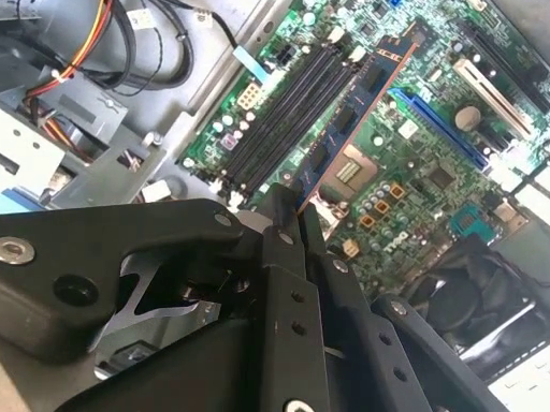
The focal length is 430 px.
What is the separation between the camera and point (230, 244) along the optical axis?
10.6 cm

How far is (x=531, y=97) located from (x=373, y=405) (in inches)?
13.38

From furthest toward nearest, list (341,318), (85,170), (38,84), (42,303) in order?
1. (38,84)
2. (85,170)
3. (341,318)
4. (42,303)

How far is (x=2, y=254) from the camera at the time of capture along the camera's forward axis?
0.218 feet

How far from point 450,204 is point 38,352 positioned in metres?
0.38

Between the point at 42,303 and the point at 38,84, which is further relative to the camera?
the point at 38,84

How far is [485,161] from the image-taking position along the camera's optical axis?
0.36 m

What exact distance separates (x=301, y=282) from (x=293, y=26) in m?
0.27

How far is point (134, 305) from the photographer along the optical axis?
9.4cm

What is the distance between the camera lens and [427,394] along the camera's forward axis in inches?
3.80

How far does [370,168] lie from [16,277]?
329mm

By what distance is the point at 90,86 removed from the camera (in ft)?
0.98

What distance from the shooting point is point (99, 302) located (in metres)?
0.07

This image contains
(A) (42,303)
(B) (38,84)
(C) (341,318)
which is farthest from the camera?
(B) (38,84)

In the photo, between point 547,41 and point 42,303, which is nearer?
point 42,303

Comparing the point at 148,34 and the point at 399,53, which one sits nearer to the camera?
the point at 399,53

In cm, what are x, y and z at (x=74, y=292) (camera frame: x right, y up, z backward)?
(-3.3, -1.4, -6.9)

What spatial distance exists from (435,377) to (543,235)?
11.10 inches

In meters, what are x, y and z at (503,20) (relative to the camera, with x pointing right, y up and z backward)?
(0.169, 0.137, -0.319)

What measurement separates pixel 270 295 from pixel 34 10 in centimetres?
34.2

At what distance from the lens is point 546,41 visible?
30.5 centimetres

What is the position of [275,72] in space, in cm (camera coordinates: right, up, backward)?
(0.0, 10.2, -33.0)

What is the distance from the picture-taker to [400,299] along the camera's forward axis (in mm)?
118
